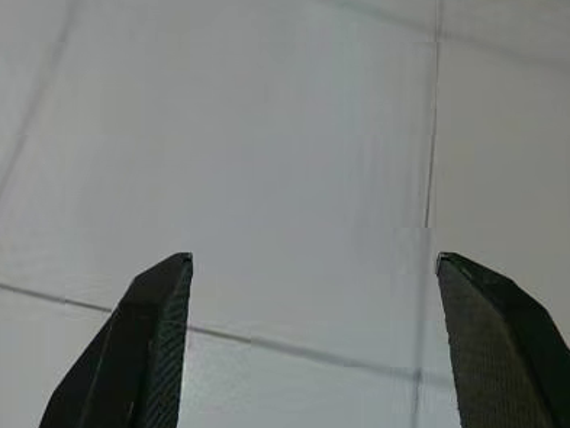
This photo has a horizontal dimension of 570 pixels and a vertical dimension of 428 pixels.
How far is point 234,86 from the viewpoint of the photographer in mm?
838

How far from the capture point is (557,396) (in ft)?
0.244

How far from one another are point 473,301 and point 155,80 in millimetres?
776

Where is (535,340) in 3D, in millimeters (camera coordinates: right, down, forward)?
(34, 17, 83)

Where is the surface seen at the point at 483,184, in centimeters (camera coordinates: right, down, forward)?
(28.3, -4.2, 85.7)

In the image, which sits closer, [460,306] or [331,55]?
[460,306]

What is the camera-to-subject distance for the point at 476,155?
87.4cm

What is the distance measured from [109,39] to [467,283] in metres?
0.816

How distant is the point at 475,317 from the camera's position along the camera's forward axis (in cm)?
9.6

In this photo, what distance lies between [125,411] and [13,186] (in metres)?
0.726

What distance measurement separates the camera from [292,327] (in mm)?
726

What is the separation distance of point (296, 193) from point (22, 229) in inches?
13.92

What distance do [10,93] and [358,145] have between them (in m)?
0.484

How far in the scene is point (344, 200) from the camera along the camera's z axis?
31.93 inches

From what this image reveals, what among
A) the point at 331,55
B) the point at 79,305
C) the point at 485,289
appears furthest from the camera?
the point at 331,55

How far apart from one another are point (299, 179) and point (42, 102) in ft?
1.190

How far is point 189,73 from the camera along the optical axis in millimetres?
830

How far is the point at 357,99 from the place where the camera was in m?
0.872

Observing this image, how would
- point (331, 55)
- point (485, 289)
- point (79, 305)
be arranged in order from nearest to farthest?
point (485, 289) → point (79, 305) → point (331, 55)

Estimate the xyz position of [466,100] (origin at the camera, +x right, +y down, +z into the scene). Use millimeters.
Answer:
(276, -174, 910)

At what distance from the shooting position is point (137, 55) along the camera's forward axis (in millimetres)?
820

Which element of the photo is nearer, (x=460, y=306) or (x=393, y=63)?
(x=460, y=306)
